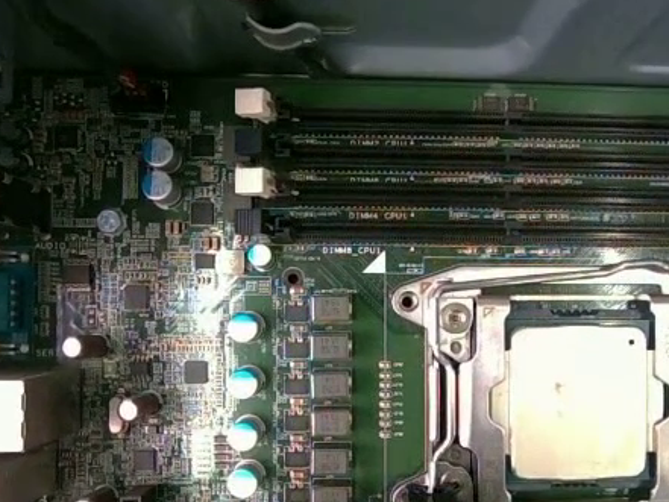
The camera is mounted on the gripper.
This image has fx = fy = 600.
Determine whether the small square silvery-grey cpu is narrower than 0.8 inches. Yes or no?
no
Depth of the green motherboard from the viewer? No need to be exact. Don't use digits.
seven inches
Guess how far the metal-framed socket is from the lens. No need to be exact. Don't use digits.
seven inches
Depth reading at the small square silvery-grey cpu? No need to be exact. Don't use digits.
seven inches
